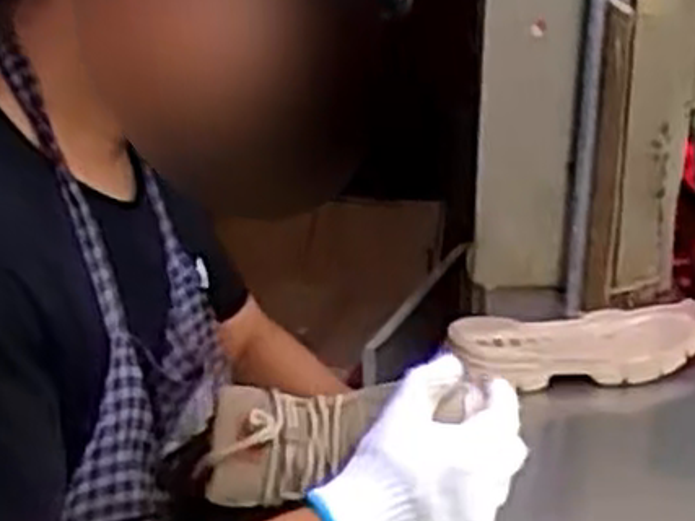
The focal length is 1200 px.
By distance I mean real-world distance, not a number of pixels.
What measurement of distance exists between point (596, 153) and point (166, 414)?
687mm

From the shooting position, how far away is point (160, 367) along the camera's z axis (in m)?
0.926

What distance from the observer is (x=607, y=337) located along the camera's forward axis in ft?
4.330

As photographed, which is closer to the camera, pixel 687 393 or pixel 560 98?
pixel 687 393

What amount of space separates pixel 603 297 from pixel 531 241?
119 mm

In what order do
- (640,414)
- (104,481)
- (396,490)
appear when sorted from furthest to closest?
(640,414), (104,481), (396,490)

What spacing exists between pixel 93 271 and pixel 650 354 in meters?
0.672

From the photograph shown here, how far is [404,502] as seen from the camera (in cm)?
80.5

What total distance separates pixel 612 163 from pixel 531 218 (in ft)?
0.460

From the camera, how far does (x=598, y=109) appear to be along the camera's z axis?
54.55 inches

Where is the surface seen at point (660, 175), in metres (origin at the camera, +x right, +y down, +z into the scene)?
(0.366, -0.100, 1.387)

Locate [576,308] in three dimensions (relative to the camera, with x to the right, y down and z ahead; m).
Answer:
(0.283, 0.059, 1.469)

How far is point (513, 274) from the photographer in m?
1.501

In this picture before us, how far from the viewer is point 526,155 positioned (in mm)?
1488

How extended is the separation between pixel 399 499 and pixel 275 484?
117mm

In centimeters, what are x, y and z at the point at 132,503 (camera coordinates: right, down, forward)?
(-16.1, 18.4, 92.5)

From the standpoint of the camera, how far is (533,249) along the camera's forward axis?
150.6cm

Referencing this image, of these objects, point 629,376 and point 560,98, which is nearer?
point 629,376

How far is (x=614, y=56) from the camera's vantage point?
1.314 metres

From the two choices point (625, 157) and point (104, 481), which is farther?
point (625, 157)

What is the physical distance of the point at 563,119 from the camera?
4.711 feet

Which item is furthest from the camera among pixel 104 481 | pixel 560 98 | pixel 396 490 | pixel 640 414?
pixel 560 98

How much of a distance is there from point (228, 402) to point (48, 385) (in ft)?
0.604
